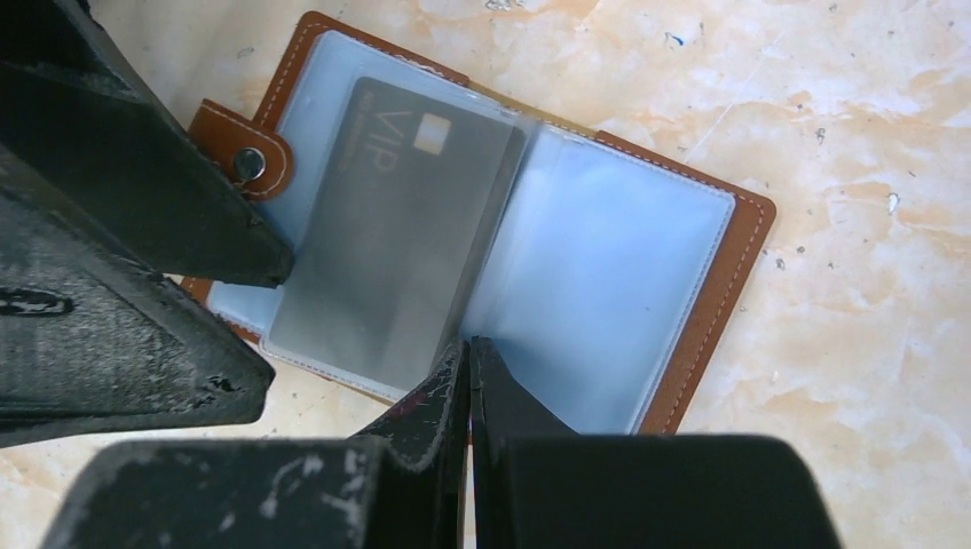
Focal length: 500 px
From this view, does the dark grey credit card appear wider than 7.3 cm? no
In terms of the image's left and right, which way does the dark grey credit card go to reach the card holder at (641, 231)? right
